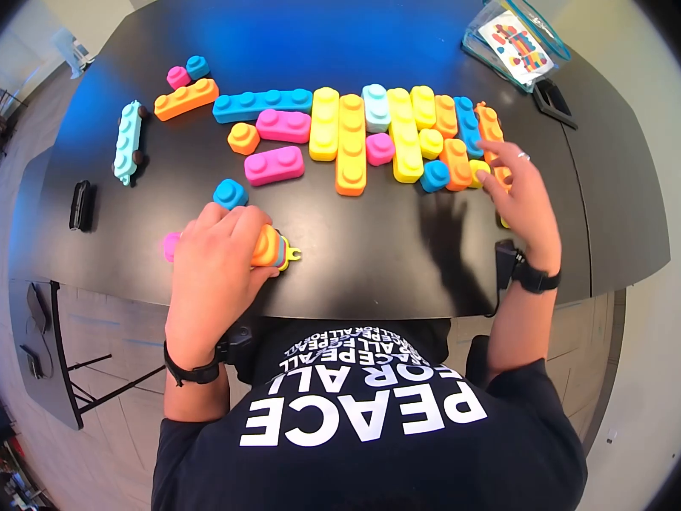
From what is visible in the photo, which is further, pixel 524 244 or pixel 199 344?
pixel 524 244

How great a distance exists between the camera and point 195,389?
247 mm

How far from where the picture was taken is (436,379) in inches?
9.46

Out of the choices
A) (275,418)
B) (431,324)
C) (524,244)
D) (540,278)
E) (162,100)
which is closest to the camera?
(275,418)

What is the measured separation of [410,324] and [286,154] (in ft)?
1.321

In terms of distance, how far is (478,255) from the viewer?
1.397 feet

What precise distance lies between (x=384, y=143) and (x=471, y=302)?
31.6 cm

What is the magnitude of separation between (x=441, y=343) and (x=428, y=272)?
24.3 cm

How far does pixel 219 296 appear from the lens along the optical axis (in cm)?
21.9

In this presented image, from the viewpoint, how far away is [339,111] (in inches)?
15.29

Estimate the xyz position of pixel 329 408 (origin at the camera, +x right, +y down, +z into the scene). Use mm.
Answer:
(-9, 142, 214)

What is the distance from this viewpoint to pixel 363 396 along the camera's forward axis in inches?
8.91

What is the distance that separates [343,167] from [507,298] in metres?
0.311

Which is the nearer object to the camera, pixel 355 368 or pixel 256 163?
pixel 355 368

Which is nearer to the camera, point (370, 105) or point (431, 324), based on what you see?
point (370, 105)

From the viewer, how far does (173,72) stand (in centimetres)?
36.4

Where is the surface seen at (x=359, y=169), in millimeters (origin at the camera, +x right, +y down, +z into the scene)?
(28, -126, 369)

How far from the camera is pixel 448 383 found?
234 millimetres

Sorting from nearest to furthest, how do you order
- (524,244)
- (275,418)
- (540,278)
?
1. (275,418)
2. (540,278)
3. (524,244)

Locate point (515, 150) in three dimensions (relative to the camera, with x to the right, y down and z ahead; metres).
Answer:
(0.237, -0.141, 0.275)

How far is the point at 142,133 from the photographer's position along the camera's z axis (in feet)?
1.275

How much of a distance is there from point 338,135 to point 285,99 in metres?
0.114

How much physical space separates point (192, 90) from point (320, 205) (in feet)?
1.135
